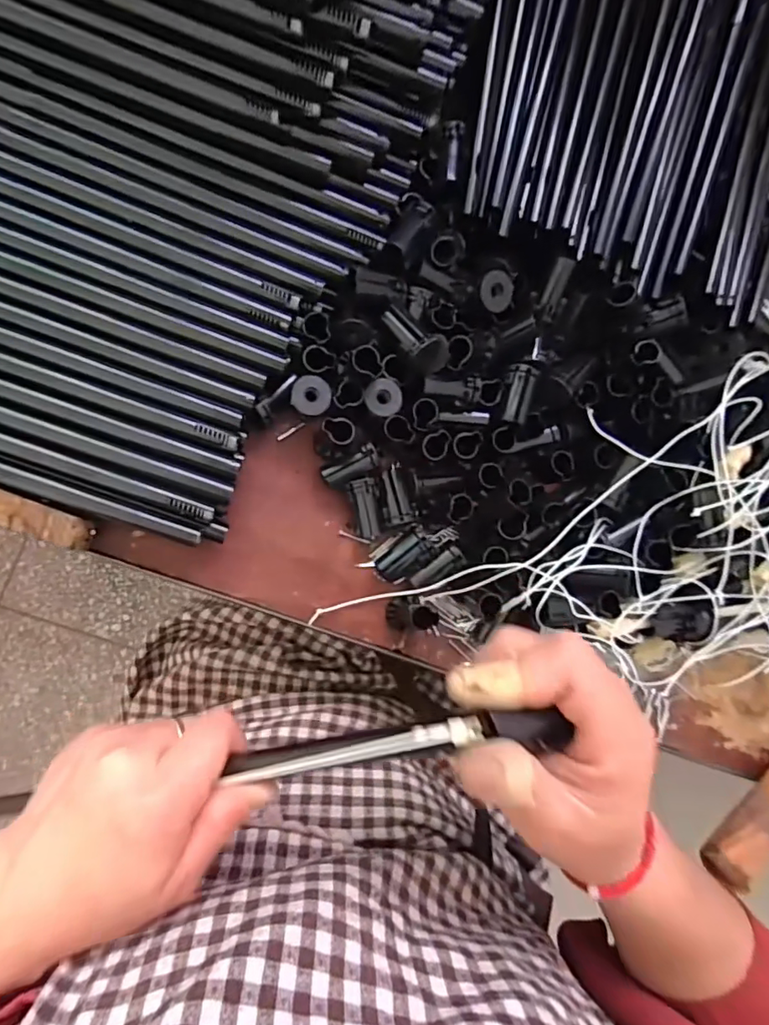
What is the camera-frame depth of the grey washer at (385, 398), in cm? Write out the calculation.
Edges: (382, 377), (382, 418)
Physical size across the line of sight: about 2.3 cm
Size in the image = 418 - 377 = 41 px
Focal length: about 520 px
Distance from the camera = focal length * physical size / size in the image = 520 * 2.3 / 41 = 29.2 cm
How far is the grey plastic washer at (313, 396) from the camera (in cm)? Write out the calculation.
Edges: (311, 375), (311, 417)
Physical size across the line of sight: about 2.3 cm
Size in the image = 417 - 375 = 42 px
Distance from the camera = focal length * physical size / size in the image = 520 * 2.3 / 42 = 28.5 cm
